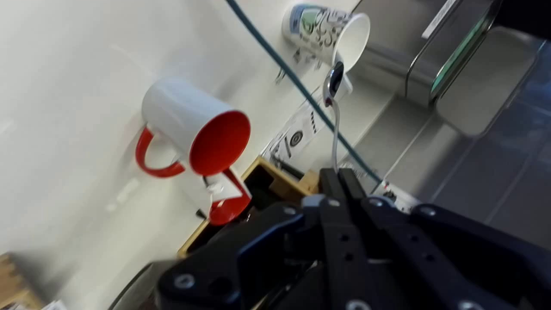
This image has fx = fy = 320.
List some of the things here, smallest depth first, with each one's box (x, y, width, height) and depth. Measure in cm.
- white and red mug: [135, 78, 116, 100]; 40.7 cm
- stainless steel appliance: [355, 0, 187, 136]; 56.4 cm
- wooden box: [178, 156, 141, 102]; 69.3 cm

